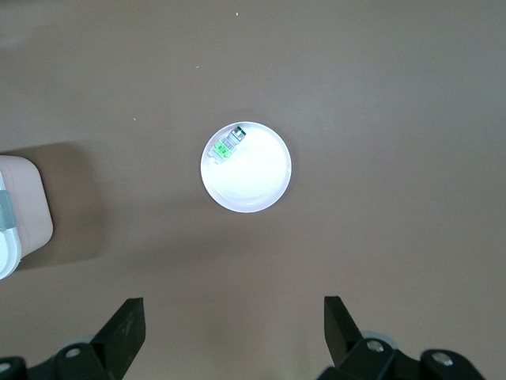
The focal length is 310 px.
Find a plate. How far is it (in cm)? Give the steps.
Pixel: (248, 182)
Opposite edges: (201, 167), (291, 167)
Apparent span = 291 - 201 = 90 px
True span ≈ 18.5 cm
Distance from the camera = focal length × true span / apparent span = 310 × 18.5 / 90 = 63.7 cm
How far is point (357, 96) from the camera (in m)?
0.619
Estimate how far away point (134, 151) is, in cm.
63.8
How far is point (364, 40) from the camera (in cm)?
60.4
